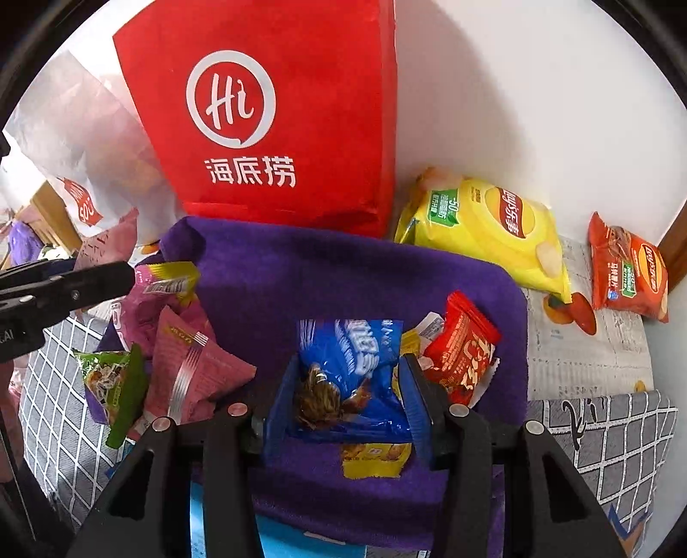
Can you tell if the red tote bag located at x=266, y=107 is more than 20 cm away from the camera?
no
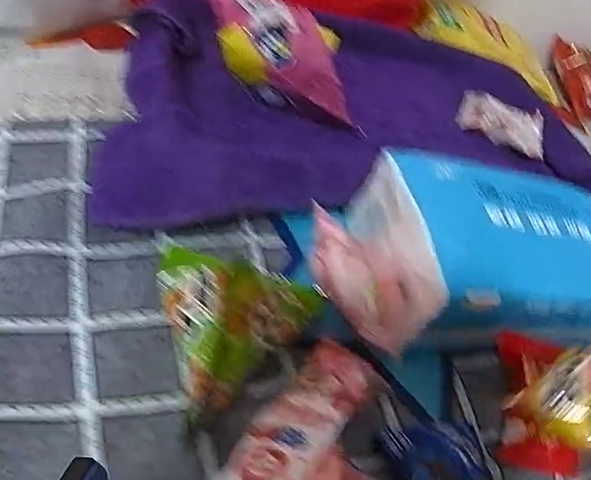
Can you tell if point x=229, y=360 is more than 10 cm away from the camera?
yes
